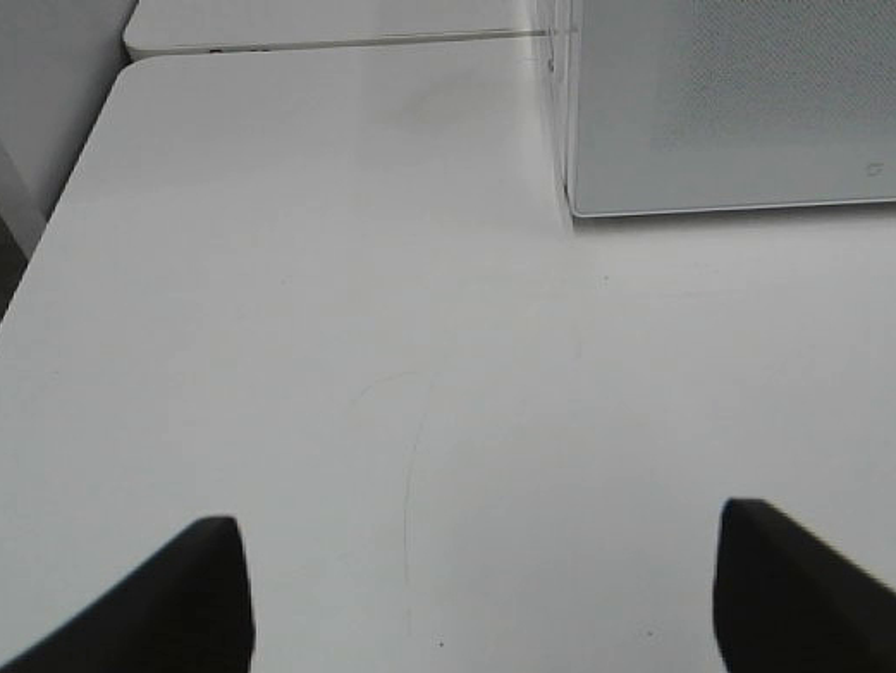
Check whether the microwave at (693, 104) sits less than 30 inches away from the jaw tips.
Yes.
